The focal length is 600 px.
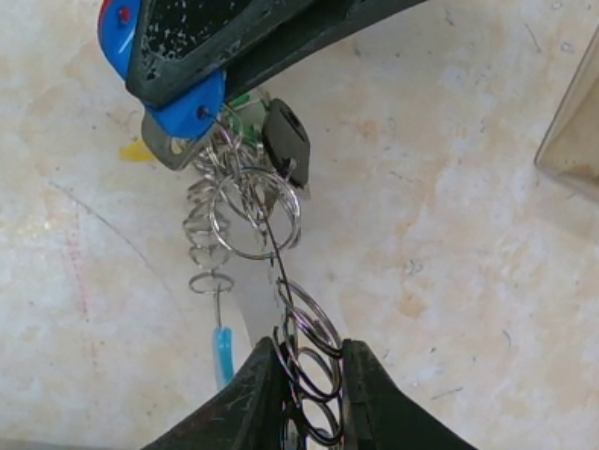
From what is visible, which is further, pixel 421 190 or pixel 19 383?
pixel 421 190

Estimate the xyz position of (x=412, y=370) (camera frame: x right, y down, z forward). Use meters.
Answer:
(0.073, 0.094, 0.374)

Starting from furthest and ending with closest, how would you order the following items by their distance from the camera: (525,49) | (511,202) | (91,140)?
(511,202), (525,49), (91,140)

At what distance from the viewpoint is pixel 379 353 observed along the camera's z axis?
362 millimetres

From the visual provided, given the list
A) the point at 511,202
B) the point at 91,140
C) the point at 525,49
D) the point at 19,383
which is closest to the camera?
the point at 91,140

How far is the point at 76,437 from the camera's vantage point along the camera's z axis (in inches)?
12.43

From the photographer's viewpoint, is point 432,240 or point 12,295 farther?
point 432,240

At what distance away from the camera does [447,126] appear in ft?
1.087

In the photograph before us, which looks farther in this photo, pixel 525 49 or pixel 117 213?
pixel 525 49

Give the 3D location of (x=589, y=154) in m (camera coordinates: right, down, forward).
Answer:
(0.158, -0.038, 0.319)

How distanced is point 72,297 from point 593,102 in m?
0.295

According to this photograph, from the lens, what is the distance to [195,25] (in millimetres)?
141

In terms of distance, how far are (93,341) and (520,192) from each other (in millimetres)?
259

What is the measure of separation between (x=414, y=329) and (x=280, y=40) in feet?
0.836

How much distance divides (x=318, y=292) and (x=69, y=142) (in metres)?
0.149

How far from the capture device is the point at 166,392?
0.325m

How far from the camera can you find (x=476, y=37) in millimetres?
321

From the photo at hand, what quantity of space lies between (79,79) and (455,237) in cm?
21.9

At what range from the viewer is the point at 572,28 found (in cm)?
33.8

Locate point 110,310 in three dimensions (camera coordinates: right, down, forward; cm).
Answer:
(-9.5, 4.4, 30.2)

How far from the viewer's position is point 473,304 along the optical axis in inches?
14.75

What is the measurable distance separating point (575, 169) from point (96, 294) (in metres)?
0.263

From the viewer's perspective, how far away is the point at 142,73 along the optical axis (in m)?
0.150
